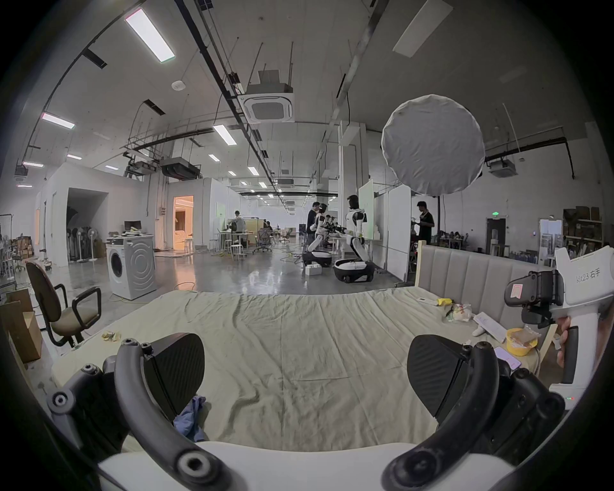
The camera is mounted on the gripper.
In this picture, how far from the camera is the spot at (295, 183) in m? 7.9
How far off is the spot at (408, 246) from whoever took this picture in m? 2.8
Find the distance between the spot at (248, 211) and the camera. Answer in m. 7.5
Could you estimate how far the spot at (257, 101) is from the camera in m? 2.5
